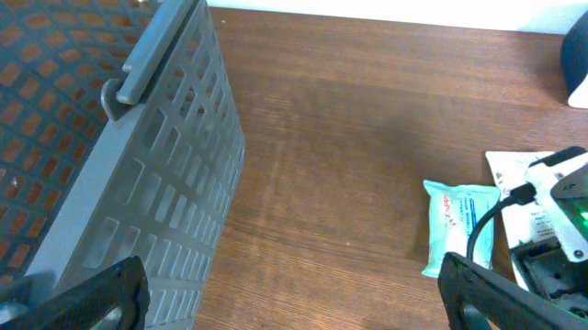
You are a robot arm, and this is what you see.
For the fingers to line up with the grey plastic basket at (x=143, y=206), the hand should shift ten centimetres to the left.
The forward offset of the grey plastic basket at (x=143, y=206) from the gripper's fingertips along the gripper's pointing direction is nine centimetres.
